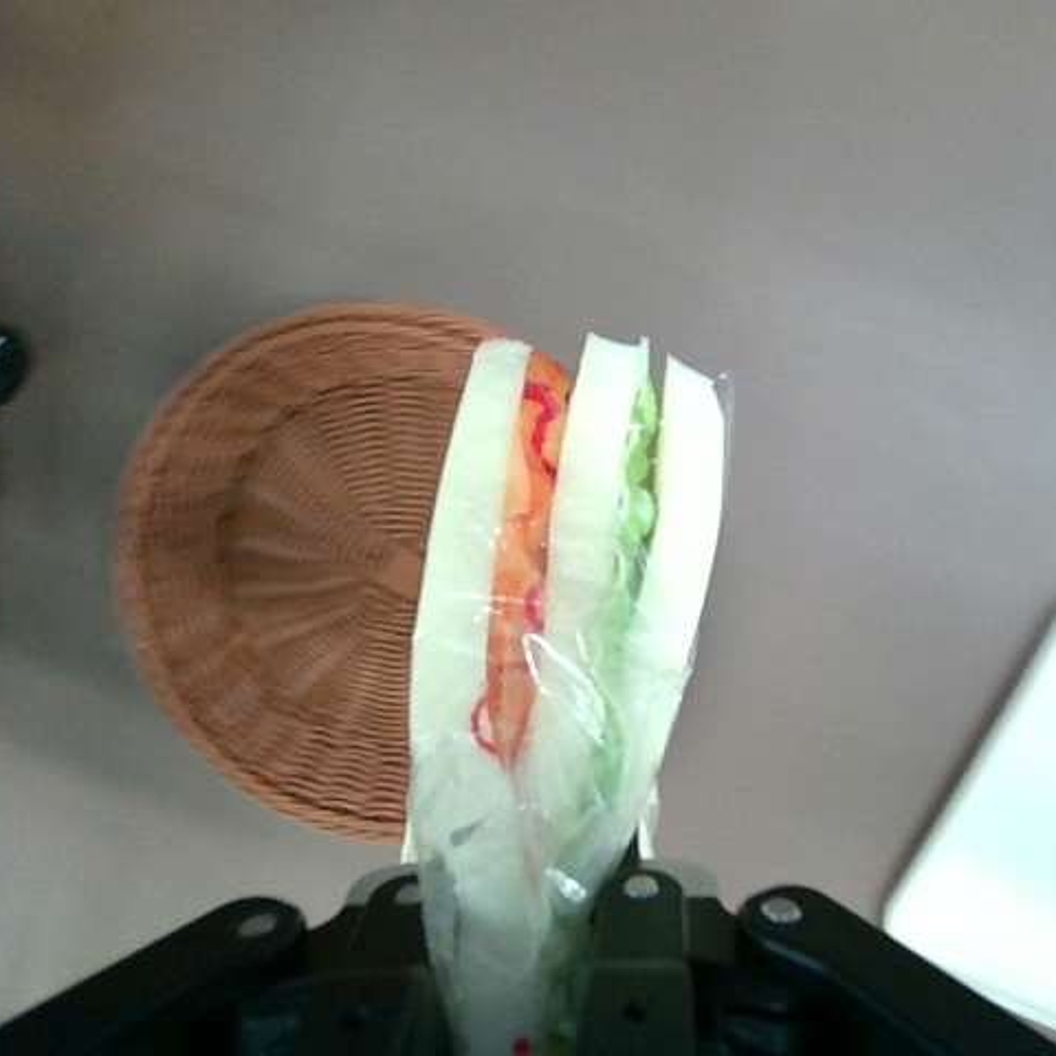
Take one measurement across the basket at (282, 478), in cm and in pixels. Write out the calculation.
True size ~ 26.9 cm
Opposite edges: (238, 785), (333, 304)
Apparent size = sqrt((333 - 238)**2 + (785 - 304)**2) = 490 px
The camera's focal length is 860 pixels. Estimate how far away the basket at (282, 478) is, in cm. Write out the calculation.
Depth = focal length * true size / apparent size = 860 * 26.9 / 490 = 47.2 cm
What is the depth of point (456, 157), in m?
0.456
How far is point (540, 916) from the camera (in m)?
0.108
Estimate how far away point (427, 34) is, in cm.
44.4
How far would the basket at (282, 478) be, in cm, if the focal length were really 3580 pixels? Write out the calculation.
Depth = focal length * true size / apparent size = 3580 * 26.9 / 490 = 196.5 cm
